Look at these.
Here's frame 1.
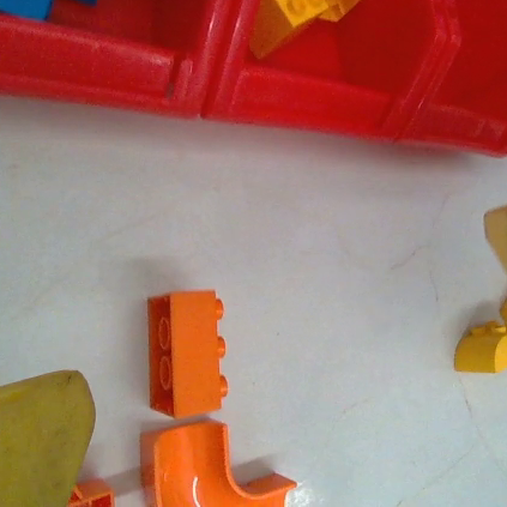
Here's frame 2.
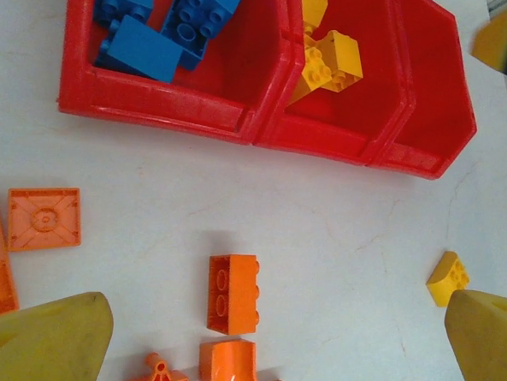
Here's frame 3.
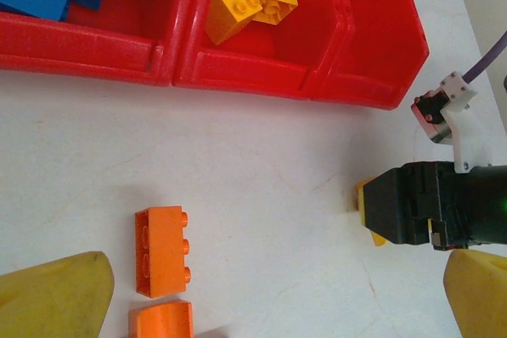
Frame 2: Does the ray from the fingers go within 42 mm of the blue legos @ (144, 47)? Nope.
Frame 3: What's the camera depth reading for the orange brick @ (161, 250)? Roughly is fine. 183 mm.
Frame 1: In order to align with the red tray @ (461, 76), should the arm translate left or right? Right.
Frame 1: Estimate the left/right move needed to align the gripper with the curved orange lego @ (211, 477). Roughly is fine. Left: 47 mm.
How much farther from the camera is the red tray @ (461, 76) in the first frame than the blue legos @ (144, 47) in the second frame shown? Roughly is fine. 166 mm.
